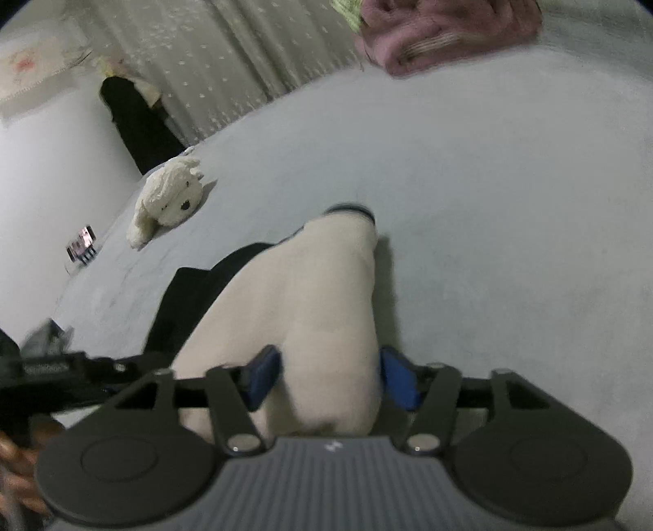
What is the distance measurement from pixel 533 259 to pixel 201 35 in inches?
104.26

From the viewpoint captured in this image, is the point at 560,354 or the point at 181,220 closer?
the point at 560,354

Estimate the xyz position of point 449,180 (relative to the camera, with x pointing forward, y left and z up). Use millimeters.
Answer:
(274, -115, 98)

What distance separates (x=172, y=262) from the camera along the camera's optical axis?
456mm

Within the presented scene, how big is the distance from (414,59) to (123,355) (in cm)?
88.2

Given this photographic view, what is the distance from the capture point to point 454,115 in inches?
14.33

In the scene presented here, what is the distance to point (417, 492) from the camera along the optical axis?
0.135 feet

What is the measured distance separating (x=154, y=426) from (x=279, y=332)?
90mm

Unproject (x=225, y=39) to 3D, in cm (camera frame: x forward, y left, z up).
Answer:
(167.0, 83.3, 185.5)

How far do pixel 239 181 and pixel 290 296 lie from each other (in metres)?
0.478

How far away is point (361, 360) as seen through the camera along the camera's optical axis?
12.5 cm

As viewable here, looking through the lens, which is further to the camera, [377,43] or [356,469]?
[377,43]

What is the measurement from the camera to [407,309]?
0.672ft

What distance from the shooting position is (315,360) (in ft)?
0.405

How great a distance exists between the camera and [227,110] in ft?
6.968

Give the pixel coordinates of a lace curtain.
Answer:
[229,61]

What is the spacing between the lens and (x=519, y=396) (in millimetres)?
72
